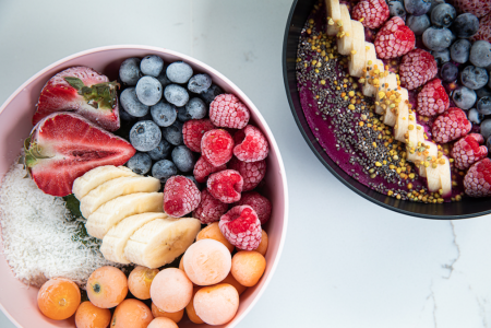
At its longest, the sliced banana at (122, 211) measures roughly four centimetres.
The length of the banana slice at (116, 191) is about four centimetres.
The image puts the sliced banana at (122, 211) at a depth of twenty centimetres.
The physical width of the frozen raspberry at (241, 227) comes out to two centimetres.
